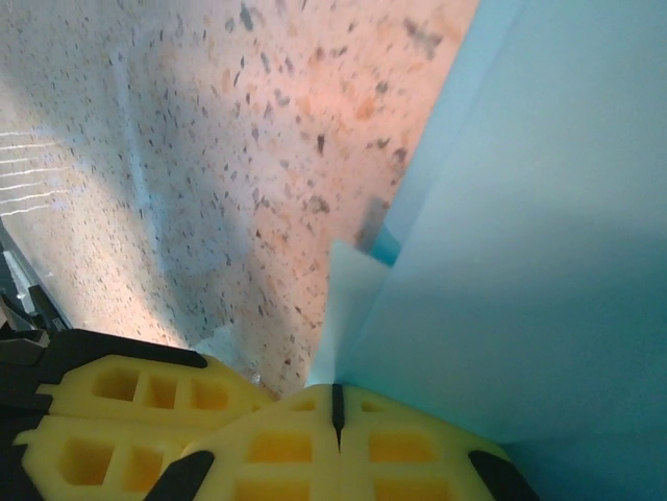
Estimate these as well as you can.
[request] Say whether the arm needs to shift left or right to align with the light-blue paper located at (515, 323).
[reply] right
